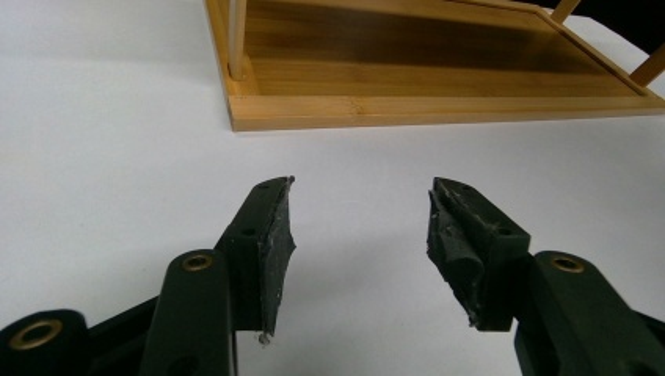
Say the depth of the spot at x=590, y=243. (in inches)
8.3 inches.
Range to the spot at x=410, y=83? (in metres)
Estimated at 0.265 metres.
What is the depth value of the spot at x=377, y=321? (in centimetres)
14.5 centimetres from the camera.
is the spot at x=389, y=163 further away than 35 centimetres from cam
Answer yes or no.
no
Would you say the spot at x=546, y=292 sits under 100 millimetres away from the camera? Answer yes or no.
yes
